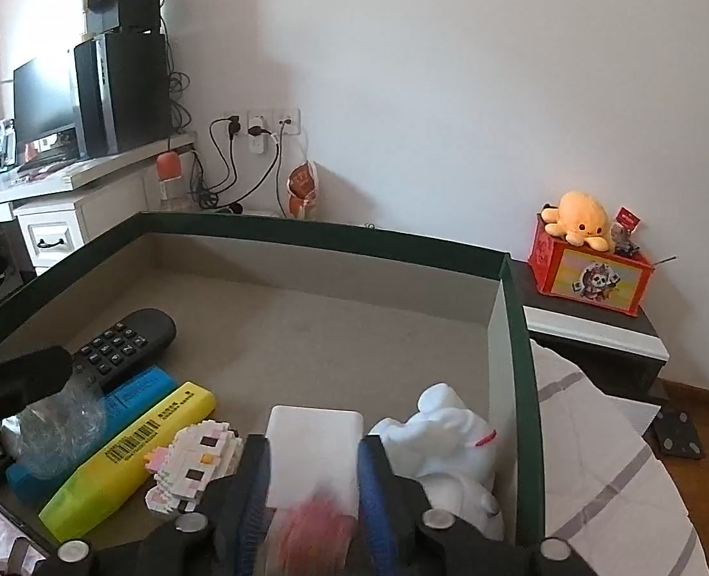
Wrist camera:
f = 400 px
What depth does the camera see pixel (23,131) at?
About 1.102 metres from the camera.
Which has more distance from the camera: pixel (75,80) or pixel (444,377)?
Pixel (75,80) is further away.
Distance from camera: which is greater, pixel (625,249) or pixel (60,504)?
Pixel (625,249), by depth.
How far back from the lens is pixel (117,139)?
I'd say 0.885 metres.
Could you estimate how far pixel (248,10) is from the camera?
Estimated at 0.961 metres.
